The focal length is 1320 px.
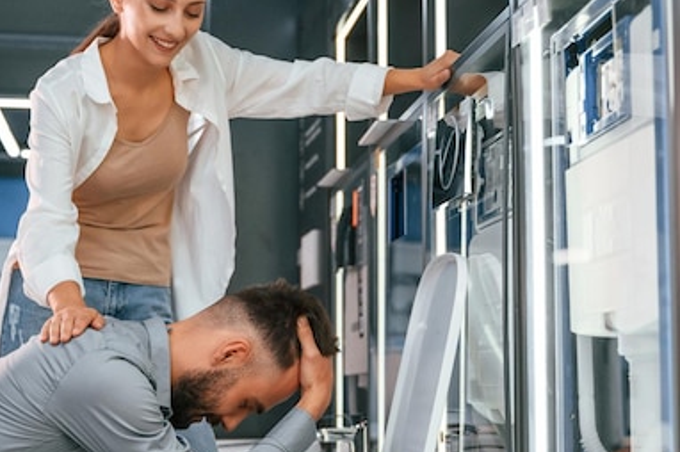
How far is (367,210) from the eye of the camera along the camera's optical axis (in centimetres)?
436

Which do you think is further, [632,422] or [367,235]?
[367,235]

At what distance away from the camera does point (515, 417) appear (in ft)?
7.75

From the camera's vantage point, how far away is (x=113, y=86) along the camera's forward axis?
2.46 meters

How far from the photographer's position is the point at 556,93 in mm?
2301

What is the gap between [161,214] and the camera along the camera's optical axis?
2553mm

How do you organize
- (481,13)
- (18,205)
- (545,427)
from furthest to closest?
(18,205) > (481,13) > (545,427)

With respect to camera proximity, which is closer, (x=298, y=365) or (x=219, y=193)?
(x=298, y=365)

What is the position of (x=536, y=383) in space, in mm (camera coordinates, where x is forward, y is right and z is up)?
(2316, 346, -277)

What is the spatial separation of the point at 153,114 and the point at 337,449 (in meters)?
1.87

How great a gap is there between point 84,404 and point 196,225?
0.94 meters

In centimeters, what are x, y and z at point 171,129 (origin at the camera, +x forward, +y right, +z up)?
(250, -32, 18)

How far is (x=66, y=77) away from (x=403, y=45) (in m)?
1.66

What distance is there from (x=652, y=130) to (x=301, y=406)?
62 cm

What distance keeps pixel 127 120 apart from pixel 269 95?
320mm

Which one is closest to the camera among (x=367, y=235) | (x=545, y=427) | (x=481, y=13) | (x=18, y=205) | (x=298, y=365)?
(x=298, y=365)

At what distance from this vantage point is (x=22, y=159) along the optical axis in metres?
6.28

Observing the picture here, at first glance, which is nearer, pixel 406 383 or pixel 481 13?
pixel 406 383

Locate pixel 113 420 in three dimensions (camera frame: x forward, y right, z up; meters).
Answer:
(1.60, -0.28, -0.24)

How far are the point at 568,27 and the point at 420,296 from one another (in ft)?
1.75

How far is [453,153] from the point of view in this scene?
2.92 metres

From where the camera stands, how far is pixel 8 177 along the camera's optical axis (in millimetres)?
6456

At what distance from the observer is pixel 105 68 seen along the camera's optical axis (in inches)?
97.1
